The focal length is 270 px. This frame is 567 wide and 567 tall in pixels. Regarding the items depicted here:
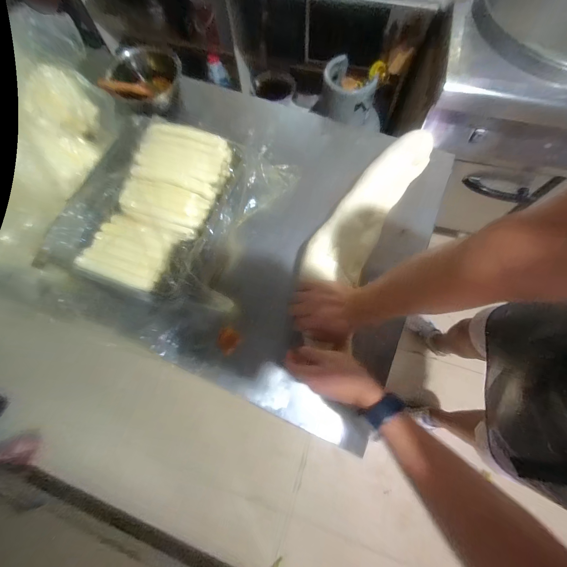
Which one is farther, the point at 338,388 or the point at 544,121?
the point at 544,121

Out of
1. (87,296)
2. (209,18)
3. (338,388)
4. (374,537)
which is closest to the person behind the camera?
(338,388)

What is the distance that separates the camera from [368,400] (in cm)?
36.6

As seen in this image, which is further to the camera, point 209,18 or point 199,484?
point 209,18

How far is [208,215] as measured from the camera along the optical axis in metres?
0.543

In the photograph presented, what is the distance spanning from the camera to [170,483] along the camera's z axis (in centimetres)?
108.8

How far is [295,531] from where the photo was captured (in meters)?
1.093

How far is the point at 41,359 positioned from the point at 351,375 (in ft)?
5.301

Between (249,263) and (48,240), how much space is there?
37.6cm

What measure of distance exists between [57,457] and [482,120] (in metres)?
1.943

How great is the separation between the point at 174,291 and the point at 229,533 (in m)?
1.127

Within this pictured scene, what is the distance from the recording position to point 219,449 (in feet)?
3.891

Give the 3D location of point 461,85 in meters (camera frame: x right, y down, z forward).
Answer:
(0.470, -0.524, 0.704)

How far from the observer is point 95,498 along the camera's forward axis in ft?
3.555

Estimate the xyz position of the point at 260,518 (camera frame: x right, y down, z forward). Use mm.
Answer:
(-95, 959, 1084)

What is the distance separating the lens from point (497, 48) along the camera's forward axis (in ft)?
2.564

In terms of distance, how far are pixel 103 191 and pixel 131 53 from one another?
1.228ft

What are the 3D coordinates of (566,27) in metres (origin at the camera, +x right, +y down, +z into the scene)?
(0.980, -0.884, 0.922)

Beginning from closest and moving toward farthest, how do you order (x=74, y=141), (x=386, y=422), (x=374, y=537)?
(x=386, y=422) → (x=74, y=141) → (x=374, y=537)

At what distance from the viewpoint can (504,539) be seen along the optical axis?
0.259 m

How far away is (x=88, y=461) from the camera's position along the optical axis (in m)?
1.076

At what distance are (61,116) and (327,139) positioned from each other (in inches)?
23.86

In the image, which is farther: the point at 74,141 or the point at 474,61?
the point at 474,61
